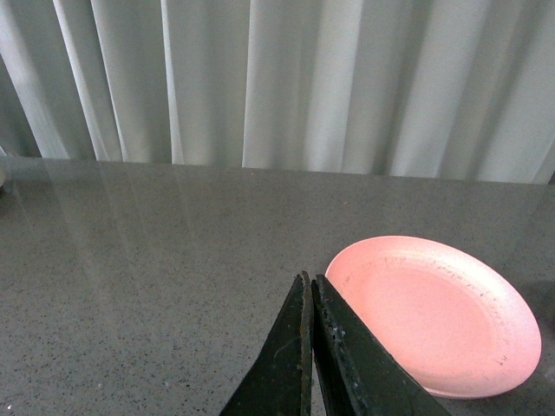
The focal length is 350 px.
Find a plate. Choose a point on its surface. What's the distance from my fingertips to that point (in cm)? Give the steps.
Where the fingertips would meet: at (307, 286), depth ~ 10.2 cm
Plate: at (455, 325), depth ~ 37.7 cm
Forward = object depth - fingertip depth = 37.7 - 10.2 = 27.5 cm
Right of the fingertips ~ 18.8 cm
Down from the fingertips ~ 10.2 cm
Straight-line distance = sqrt(forward**2 + right**2 + down**2) = sqrt(27.5**2 + 18.8**2 + 10.2**2) = 34.8 cm
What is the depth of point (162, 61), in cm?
64.5
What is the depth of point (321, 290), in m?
0.089
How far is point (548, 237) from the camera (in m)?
0.534
